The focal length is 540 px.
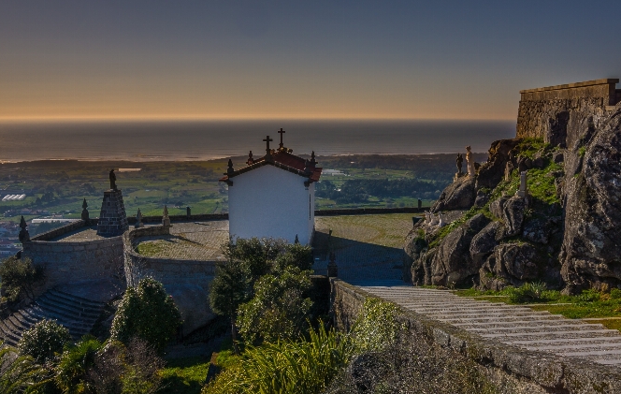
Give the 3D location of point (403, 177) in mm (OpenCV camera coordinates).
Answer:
(11993, -2478, 69368)

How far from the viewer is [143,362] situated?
1434 centimetres

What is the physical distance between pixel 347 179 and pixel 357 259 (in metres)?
45.8

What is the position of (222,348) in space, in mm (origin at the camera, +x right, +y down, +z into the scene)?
(-2891, 4980, 17662)

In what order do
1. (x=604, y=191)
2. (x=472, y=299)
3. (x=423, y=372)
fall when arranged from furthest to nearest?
(x=472, y=299) → (x=604, y=191) → (x=423, y=372)

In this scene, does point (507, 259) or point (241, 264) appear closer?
point (507, 259)

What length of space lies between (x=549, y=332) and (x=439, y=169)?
68.6 meters

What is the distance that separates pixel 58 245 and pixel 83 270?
5.34 ft

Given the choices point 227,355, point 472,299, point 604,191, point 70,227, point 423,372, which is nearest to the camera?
point 423,372

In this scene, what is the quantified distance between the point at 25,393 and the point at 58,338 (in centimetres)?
214

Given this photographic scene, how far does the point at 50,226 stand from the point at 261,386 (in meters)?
41.6

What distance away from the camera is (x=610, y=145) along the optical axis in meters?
9.54

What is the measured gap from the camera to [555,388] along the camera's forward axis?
16.0 feet

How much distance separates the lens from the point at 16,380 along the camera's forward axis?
15243 millimetres

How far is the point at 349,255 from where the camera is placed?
24.3 m

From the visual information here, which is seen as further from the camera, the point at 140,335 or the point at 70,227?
the point at 70,227

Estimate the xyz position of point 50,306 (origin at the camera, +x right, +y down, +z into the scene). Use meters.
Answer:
(-11.41, 4.82, 23.96)

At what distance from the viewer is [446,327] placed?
23.0 ft

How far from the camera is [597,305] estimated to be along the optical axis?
879 cm

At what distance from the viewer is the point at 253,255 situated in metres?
17.7

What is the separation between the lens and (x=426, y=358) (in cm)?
542

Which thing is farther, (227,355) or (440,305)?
(227,355)

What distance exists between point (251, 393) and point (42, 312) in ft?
61.2
